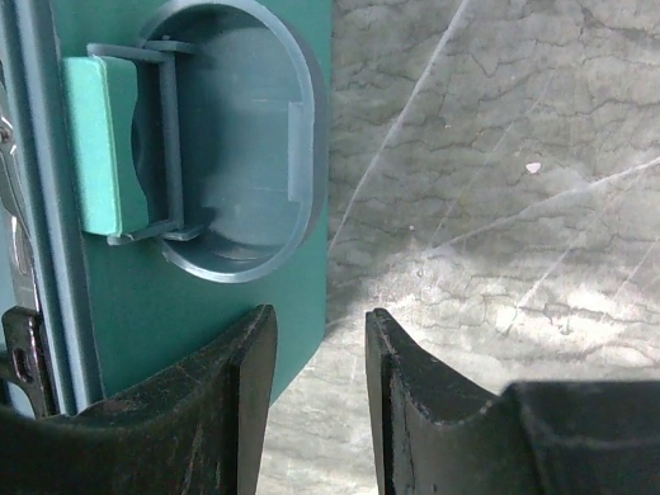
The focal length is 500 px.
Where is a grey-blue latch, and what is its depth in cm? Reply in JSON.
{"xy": [197, 119], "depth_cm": 12.1}
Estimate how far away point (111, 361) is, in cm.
11.1
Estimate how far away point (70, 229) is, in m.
0.10
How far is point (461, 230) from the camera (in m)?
0.18
